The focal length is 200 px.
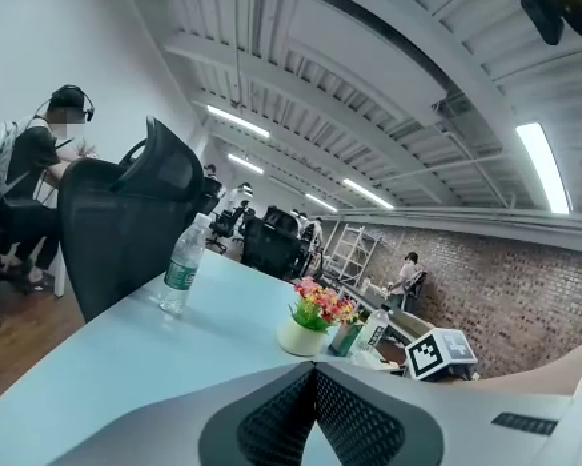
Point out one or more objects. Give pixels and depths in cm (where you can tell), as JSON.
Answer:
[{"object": "water bottle", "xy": [181, 266]}, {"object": "flower pot", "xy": [316, 318], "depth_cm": 44.5}]

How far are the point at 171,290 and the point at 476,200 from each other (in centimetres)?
426.3

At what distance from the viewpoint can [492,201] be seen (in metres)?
2.42

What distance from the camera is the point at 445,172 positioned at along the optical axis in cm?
266.2

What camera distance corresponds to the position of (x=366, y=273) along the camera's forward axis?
4.95 m

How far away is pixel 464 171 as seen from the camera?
2.35m

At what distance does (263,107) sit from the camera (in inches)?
142.43

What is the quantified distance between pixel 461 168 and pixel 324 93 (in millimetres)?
2242

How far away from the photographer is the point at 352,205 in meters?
5.43

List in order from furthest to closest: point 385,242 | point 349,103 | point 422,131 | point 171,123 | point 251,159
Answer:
point 251,159
point 385,242
point 171,123
point 349,103
point 422,131

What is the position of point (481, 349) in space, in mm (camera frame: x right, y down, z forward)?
(2536, 1503, 1702)

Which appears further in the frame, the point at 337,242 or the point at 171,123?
the point at 337,242

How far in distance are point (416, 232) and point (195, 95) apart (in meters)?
5.28

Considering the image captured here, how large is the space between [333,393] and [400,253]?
4.72m

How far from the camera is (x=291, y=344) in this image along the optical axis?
1.477 ft

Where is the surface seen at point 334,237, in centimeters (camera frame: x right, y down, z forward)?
(123.8, 11.9, 561.3)

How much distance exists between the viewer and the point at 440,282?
9.289 feet

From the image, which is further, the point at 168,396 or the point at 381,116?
the point at 381,116
